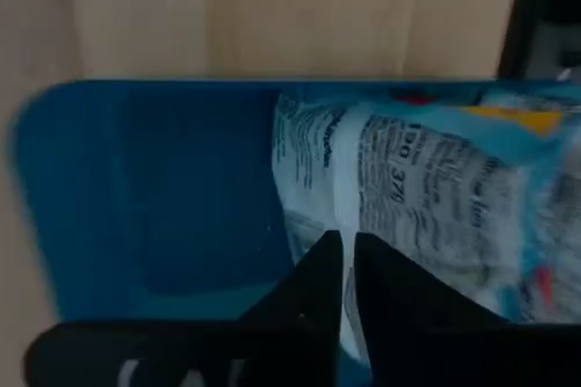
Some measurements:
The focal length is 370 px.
Q1. Scanning sideways across the image, starting from which edge, right or left, would the blue tray near (165, 191) turn up sooner?
A: left
B: right
A1. A

Q2. If the image were mistakenly rotated 180 degrees, which side of centre would the noodle packet near (430, 180) land on, left or right?
A: right
B: left
A2. B

Q3. Which way, left or right, should the robot turn its wrist to bring the blue tray near (165, 191) to the middle of the picture?
A: left
B: right
A3. A

